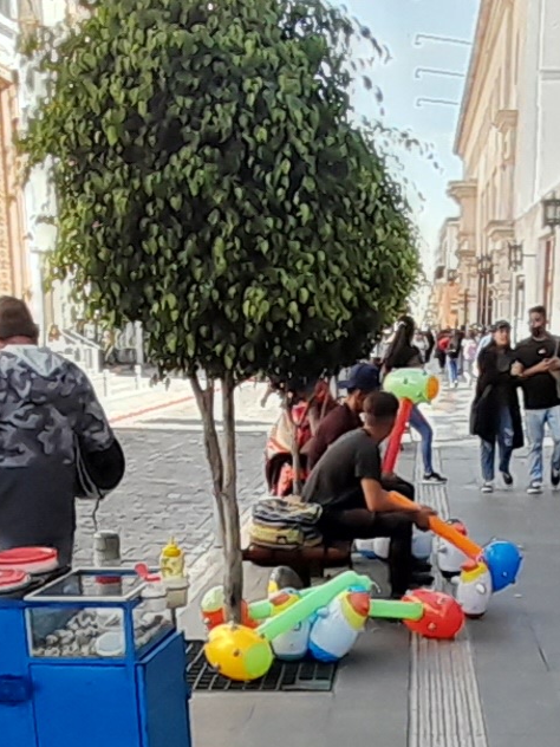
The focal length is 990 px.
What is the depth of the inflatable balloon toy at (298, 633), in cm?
509.4
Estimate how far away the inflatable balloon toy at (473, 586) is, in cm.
580.1
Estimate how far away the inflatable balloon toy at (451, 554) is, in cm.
620.7
